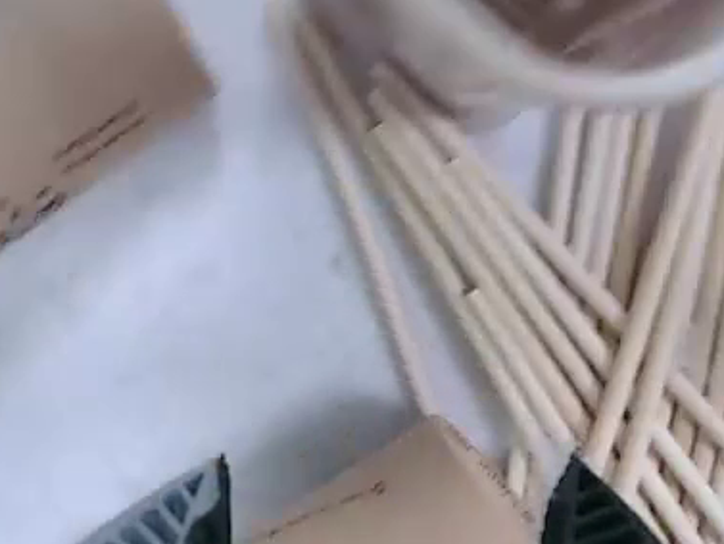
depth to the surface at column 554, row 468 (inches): 9.7
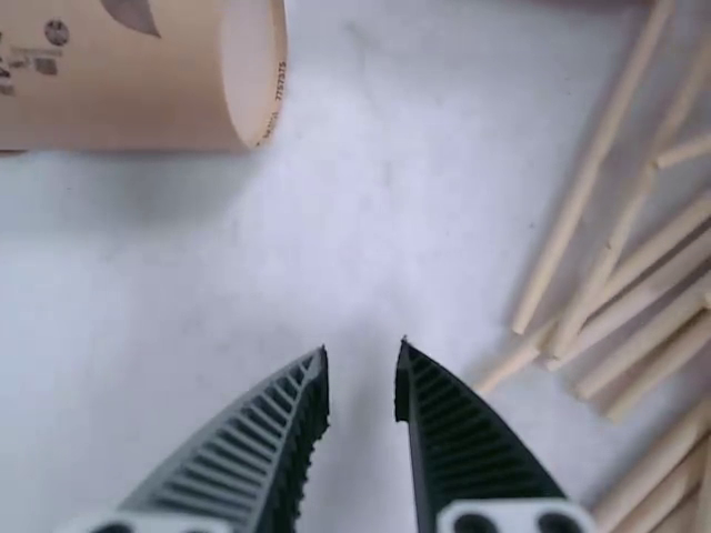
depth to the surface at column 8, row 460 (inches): 6.9
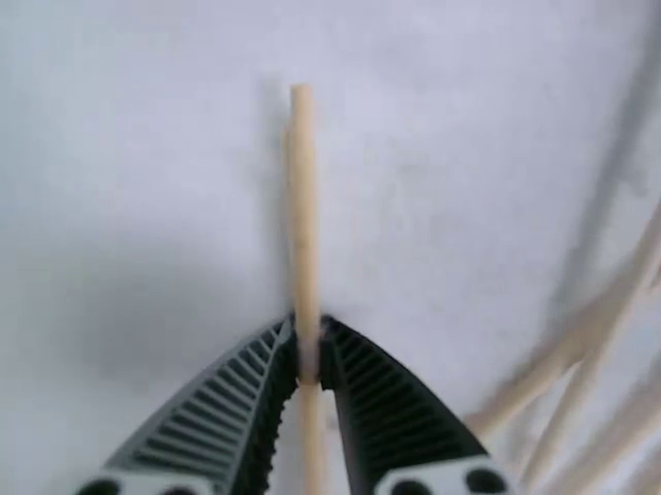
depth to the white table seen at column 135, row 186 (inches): 4.9
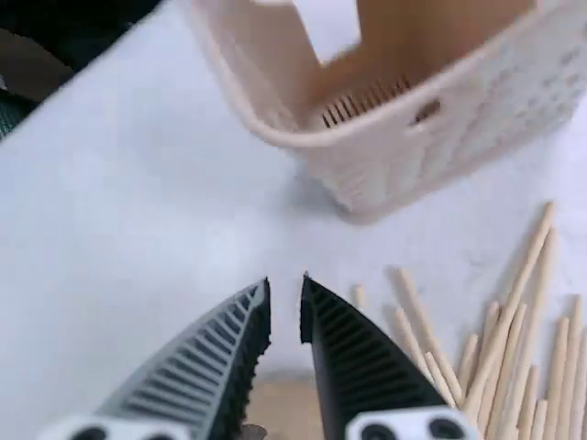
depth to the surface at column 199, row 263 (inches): 10.5
